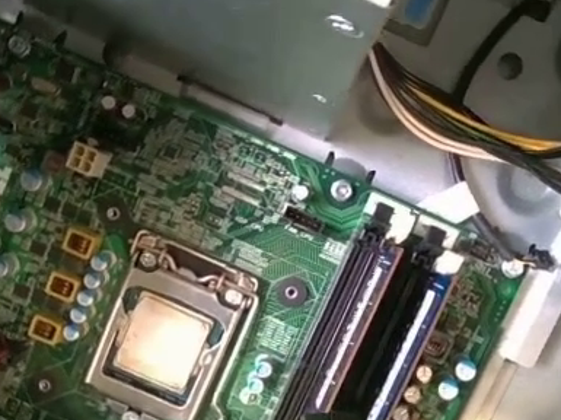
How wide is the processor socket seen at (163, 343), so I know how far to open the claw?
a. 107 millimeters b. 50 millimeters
b.
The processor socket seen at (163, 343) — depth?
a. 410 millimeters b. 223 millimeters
b.
